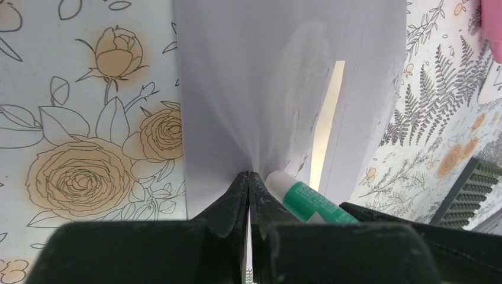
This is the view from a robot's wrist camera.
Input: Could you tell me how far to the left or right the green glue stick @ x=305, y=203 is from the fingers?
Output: right by 3.0 cm
